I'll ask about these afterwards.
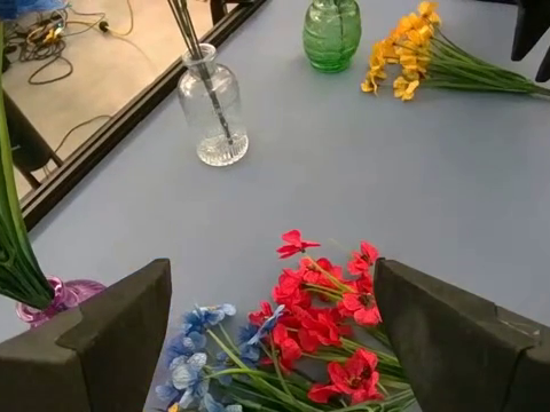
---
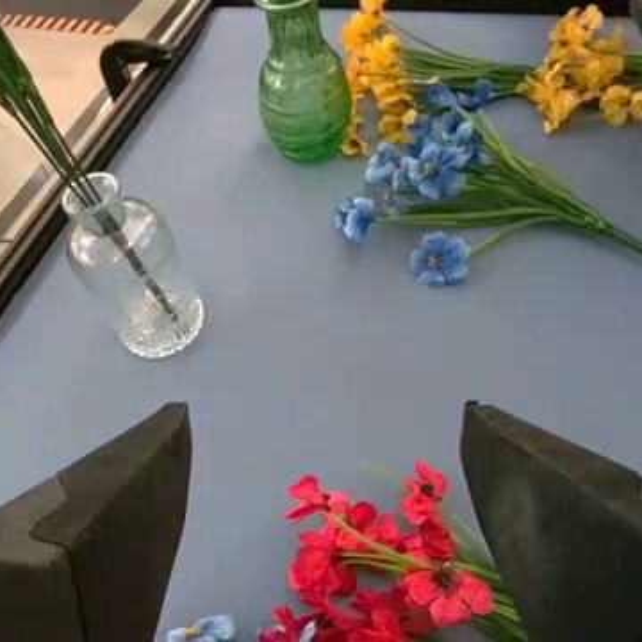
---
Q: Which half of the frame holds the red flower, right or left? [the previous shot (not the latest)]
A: Right
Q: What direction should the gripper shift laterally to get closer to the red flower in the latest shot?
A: Right
